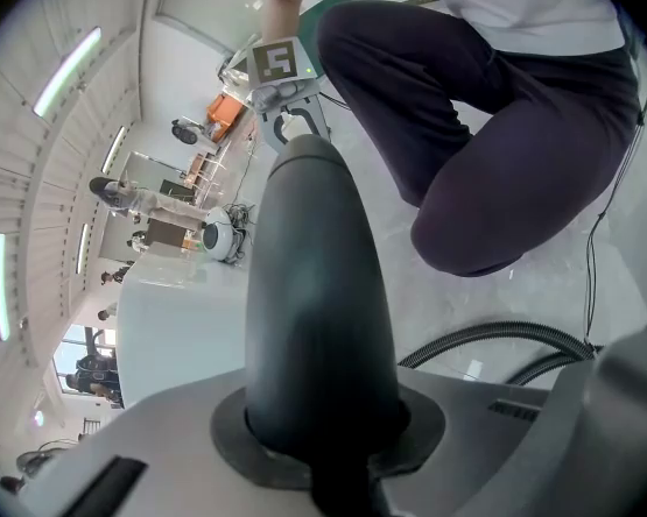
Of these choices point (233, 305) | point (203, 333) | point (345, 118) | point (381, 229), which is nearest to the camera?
point (203, 333)

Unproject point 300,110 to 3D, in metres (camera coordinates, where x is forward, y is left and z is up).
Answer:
(0.238, 0.036, 0.239)

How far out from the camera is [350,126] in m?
0.764

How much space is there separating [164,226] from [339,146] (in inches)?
107.69

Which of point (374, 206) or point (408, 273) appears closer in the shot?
point (408, 273)

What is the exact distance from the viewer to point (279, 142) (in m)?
0.259

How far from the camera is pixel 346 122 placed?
789 mm

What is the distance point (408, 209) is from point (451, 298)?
0.284 meters

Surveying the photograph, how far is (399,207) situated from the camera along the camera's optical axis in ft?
1.700

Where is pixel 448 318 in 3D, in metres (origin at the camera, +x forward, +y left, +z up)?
(0.361, -0.303, -0.141)

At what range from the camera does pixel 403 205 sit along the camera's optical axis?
1.675 feet

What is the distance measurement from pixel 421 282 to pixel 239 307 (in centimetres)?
49.1

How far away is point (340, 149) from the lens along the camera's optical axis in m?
0.761

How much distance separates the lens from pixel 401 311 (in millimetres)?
440

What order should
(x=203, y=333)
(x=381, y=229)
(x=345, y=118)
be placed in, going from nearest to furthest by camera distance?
(x=203, y=333), (x=381, y=229), (x=345, y=118)

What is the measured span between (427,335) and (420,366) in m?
0.081

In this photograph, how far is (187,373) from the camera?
0.311 metres

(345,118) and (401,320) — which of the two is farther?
(345,118)

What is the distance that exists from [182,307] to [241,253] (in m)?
0.864

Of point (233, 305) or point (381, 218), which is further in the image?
point (381, 218)

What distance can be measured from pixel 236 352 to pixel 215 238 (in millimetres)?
917

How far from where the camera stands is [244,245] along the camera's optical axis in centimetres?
114.8

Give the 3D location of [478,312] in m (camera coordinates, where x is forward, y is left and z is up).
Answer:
(0.320, -0.360, -0.119)
